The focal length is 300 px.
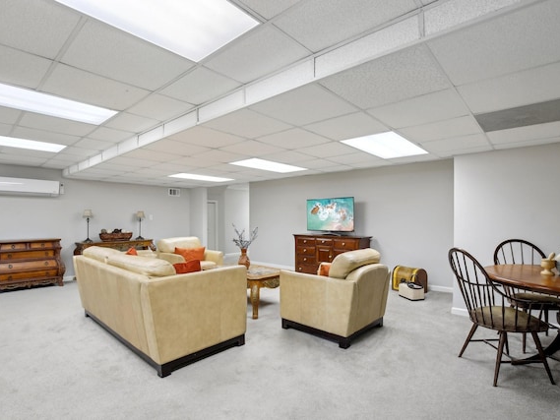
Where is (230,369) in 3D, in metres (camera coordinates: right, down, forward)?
(-0.43, 1.40, 2.66)

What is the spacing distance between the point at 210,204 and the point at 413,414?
874cm

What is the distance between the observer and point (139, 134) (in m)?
3.94

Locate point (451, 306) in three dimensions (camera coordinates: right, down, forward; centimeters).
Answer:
(255, 143, 441)

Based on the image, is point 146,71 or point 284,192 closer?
point 146,71

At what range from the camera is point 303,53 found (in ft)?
6.58

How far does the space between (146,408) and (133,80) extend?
2.40 metres

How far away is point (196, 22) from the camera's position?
168 centimetres

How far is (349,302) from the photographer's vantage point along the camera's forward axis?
2.98 metres

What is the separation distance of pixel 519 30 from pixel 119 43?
2229 mm

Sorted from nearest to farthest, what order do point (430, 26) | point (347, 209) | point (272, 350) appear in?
point (430, 26) < point (272, 350) < point (347, 209)

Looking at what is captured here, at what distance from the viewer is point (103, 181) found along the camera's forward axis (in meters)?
7.50

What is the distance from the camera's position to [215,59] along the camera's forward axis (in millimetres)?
2062

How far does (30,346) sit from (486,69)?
4.76m

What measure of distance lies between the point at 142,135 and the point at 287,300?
2764 millimetres

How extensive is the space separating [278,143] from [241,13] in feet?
7.29

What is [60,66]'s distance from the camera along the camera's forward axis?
7.05 ft

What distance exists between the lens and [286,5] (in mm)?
1521

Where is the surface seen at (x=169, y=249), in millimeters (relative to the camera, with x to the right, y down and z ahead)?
(-2250, 804, 6247)

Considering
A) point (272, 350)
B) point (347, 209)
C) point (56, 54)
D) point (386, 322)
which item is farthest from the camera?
point (347, 209)

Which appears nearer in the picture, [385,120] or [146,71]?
[146,71]

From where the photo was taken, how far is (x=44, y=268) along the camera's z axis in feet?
19.8

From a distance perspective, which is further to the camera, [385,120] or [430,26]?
[385,120]
